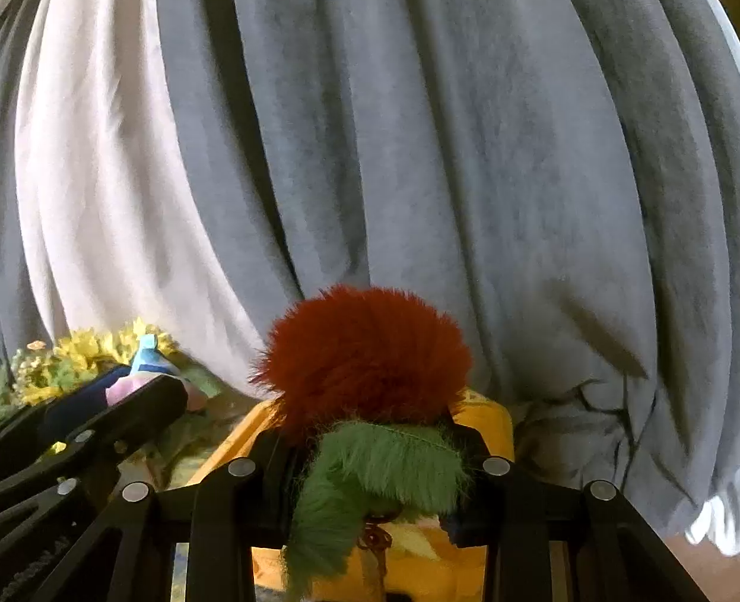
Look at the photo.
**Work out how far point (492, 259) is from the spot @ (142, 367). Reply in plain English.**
Taking depth into account, point (492, 259) and the spot @ (142, 367) are 35.2 cm apart.

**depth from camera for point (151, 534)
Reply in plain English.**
The distance between the lens and point (151, 534) is 5.6 cm.

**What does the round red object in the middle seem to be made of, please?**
Fluffy, fur-like fibres

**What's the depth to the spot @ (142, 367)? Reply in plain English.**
Along the camera's viewing axis, the spot @ (142, 367) is 14.0 cm out.

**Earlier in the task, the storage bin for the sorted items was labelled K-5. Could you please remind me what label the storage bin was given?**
The storage bin was labelled K-5.

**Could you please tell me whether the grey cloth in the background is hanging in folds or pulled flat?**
Hanging in folds

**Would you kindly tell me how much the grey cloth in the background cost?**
I'm sorry, but the photo doesn't show how much the grey cloth cost.

